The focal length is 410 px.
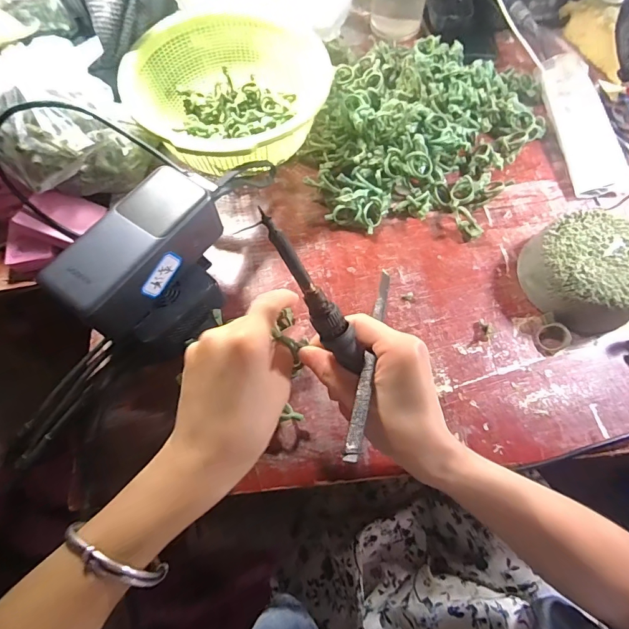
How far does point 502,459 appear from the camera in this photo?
12.59 inches

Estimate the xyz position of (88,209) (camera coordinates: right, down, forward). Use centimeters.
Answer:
(-23.2, -10.8, 42.7)

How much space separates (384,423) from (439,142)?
1.036 ft

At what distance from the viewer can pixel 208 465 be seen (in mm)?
223

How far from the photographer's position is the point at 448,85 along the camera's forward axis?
44.9 cm

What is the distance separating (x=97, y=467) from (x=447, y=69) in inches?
20.60

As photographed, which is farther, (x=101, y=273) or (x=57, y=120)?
(x=57, y=120)

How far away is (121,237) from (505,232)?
355mm

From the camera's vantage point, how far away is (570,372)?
13.73 inches

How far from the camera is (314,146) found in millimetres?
434

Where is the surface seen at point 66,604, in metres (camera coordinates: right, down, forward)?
(-0.124, 0.146, 0.205)

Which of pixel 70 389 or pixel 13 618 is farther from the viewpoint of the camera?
pixel 70 389

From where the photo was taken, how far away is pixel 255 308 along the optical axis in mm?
253

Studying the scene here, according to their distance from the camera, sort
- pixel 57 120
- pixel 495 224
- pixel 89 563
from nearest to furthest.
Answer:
pixel 89 563, pixel 57 120, pixel 495 224

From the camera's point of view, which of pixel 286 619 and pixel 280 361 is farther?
pixel 286 619

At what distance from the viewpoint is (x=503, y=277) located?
1.279 ft

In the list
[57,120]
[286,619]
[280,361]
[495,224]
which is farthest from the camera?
[495,224]

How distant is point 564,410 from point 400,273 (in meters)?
0.19

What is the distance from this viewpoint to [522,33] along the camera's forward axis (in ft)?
1.63

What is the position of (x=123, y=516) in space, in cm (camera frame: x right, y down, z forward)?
(-10.1, 10.7, 21.6)

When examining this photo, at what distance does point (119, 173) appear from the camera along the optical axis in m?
0.42

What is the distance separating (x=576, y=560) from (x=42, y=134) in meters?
0.53

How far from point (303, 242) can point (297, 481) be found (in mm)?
224
